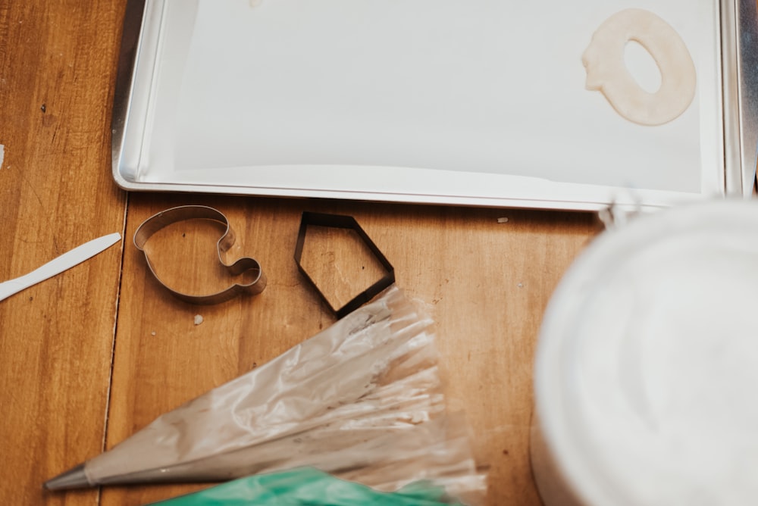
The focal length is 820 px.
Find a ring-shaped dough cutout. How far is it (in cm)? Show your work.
Position in the image: (621, 77)
Endpoints: (604, 23), (678, 115)
Apparent size = sqrt((678 - 604)**2 + (115 - 23)**2) = 118 px
Actual size ~ 8.4 cm
Distance from the camera = focal length * actual size / apparent size = 820 * 8.4 / 118 = 58.4 cm
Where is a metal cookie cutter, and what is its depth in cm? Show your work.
Position in the image: (220, 246)
Endpoints: (149, 217), (260, 292)
Apparent size = sqrt((260 - 149)**2 + (292 - 217)**2) = 134 px
Actual size ~ 8.7 cm
Distance from the camera = focal length * actual size / apparent size = 820 * 8.7 / 134 = 53.2 cm
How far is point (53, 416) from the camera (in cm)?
51.6
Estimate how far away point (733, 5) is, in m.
0.59
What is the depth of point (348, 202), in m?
0.55
